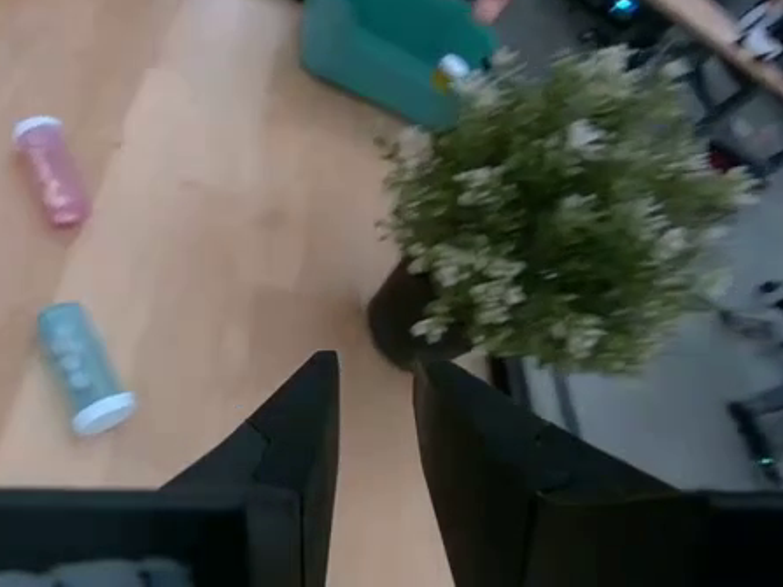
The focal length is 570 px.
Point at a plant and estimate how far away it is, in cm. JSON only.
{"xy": [564, 200], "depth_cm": 24.7}
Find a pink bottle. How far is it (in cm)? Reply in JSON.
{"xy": [39, 132], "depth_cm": 32.0}
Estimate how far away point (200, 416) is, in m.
0.30
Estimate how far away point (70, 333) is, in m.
0.27
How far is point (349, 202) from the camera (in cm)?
45.5
